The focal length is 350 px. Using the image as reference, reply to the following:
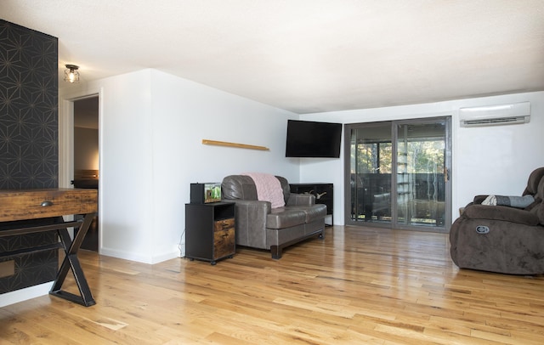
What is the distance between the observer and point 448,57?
3346 mm

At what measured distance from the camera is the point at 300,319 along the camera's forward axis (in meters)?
2.26

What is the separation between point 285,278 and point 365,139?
378 cm

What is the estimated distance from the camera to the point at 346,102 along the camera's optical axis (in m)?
5.56

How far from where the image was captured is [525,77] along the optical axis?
13.5 ft

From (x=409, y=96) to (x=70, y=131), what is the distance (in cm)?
470

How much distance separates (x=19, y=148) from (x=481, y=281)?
3.95m

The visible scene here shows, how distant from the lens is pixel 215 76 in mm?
4031

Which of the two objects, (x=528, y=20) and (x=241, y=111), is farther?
(x=241, y=111)

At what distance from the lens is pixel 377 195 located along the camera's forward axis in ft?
20.2

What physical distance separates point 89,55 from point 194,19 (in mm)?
1425

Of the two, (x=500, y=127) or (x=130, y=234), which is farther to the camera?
(x=500, y=127)

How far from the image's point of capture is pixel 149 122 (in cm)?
375

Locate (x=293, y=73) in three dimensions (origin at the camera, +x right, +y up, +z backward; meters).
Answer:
(0.24, 1.11, -3.90)

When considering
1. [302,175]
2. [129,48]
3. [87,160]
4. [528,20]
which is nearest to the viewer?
[528,20]

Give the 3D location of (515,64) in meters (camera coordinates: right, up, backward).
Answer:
(2.48, 1.10, -3.56)

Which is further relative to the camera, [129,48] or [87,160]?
[87,160]

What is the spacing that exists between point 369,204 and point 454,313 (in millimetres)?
3957

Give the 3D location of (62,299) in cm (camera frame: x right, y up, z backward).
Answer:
(-158, -96, -263)

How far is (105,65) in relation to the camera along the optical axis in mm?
3611

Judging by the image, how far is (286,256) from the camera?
4039 millimetres

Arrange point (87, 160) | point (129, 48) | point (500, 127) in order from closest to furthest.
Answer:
point (129, 48)
point (500, 127)
point (87, 160)

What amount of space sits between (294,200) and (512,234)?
2651 millimetres
